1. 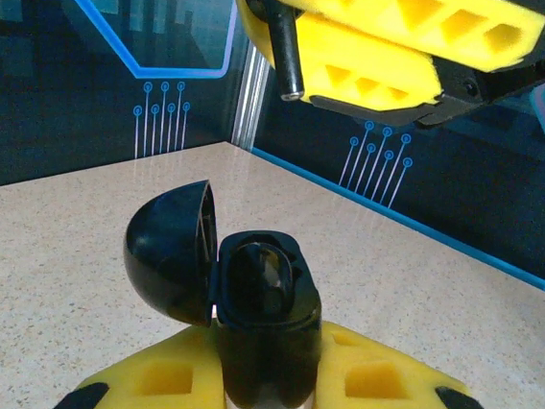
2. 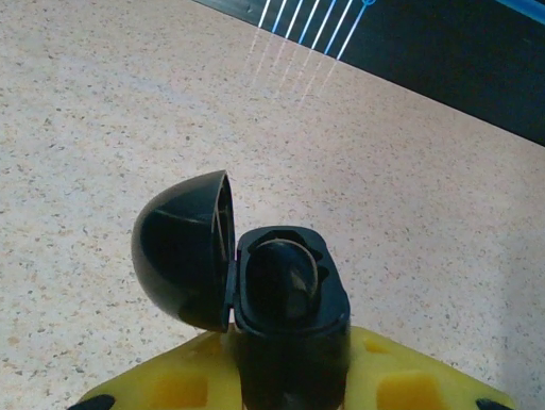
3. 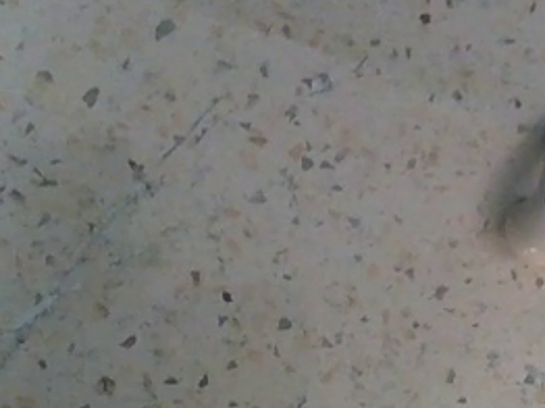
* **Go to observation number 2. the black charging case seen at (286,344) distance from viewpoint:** 62 mm
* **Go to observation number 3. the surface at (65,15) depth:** 151 mm
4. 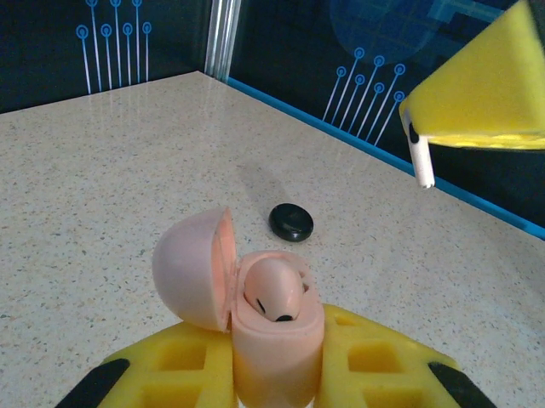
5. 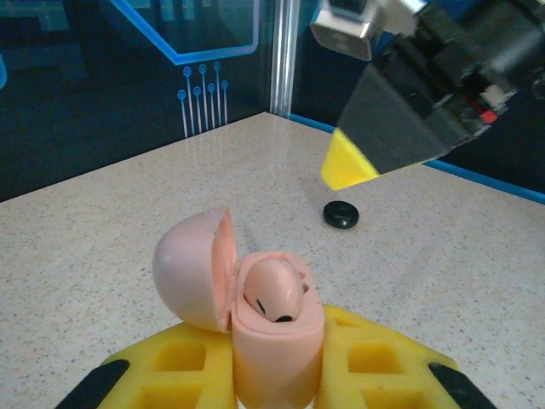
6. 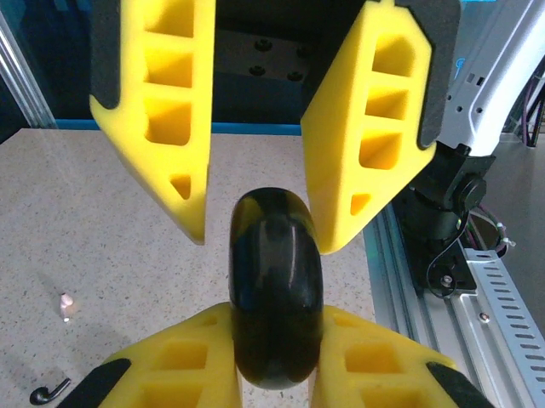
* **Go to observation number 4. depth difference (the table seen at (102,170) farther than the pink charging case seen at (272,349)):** 305 mm
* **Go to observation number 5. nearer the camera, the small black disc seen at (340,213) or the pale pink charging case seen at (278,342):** The pale pink charging case
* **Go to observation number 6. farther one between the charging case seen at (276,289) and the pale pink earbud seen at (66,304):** The pale pink earbud
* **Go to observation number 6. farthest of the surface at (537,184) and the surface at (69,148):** The surface at (69,148)
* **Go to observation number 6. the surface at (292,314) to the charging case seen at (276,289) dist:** 5 mm
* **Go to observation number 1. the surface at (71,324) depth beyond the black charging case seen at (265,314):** 260 mm
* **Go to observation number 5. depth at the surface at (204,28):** 607 mm
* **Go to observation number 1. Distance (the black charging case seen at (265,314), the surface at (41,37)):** 544 mm
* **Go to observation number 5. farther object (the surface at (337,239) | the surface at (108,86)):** The surface at (108,86)
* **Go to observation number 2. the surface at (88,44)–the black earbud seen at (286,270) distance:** 397 mm
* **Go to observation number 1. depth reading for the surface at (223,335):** 65 mm
